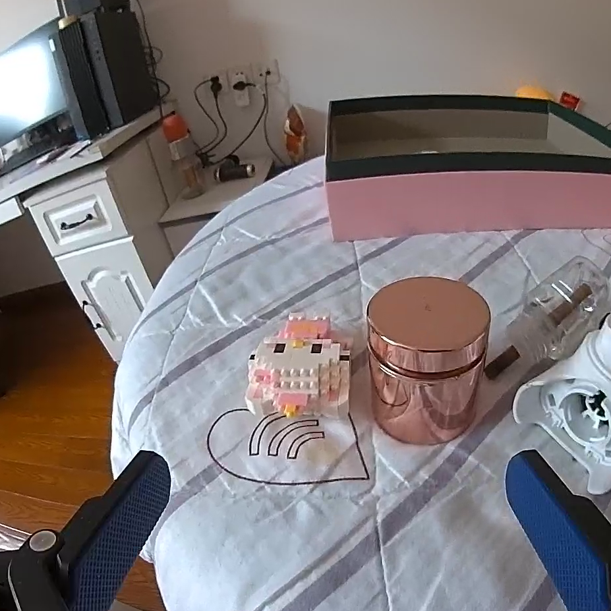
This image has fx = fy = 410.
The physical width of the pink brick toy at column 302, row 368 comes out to 4.2 centimetres.
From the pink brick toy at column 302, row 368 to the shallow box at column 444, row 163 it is 17.2 centimetres.
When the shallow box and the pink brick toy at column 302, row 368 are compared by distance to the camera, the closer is the pink brick toy.
